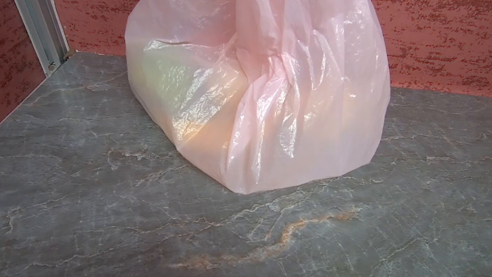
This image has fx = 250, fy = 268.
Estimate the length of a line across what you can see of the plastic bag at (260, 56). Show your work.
Physical span ≈ 24.6 cm
Edges: (129, 80), (382, 35)
Span in the image = √((382 - 129)² + (80 - 35)²) = 257 px
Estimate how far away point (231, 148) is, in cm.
21.1
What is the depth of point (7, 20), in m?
0.343
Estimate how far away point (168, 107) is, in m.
0.247
